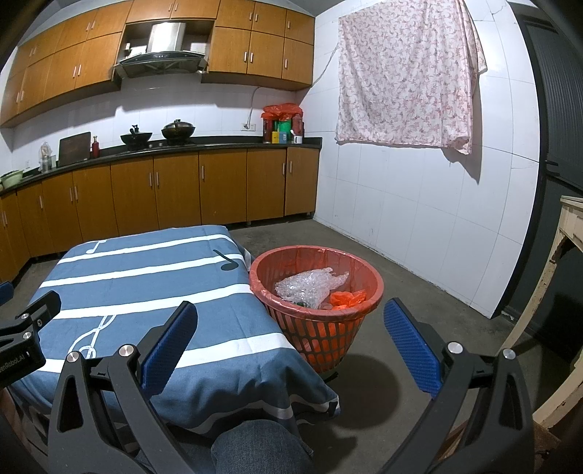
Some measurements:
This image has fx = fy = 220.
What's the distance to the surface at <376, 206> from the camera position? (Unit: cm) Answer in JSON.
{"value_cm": 163}
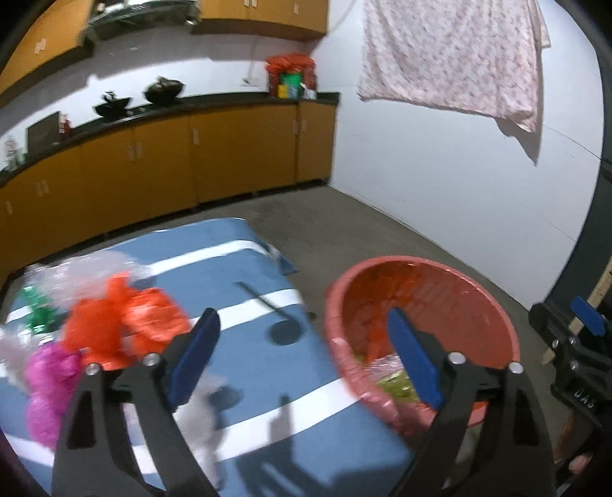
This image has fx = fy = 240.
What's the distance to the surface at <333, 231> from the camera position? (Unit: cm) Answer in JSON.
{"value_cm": 141}
